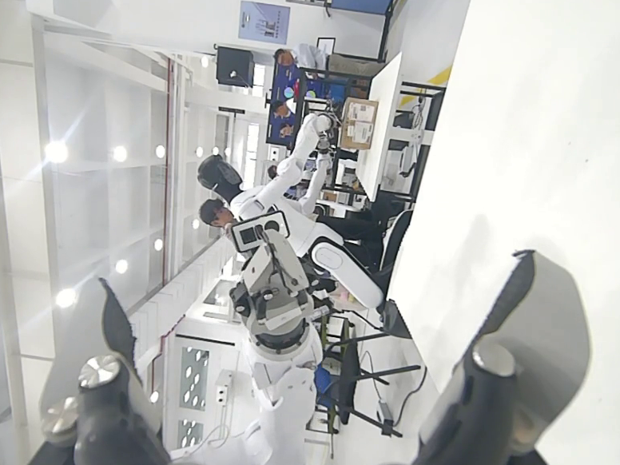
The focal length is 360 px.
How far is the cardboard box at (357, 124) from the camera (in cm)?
172.1
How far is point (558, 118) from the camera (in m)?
0.291
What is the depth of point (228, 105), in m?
5.439
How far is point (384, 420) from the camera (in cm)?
273.2
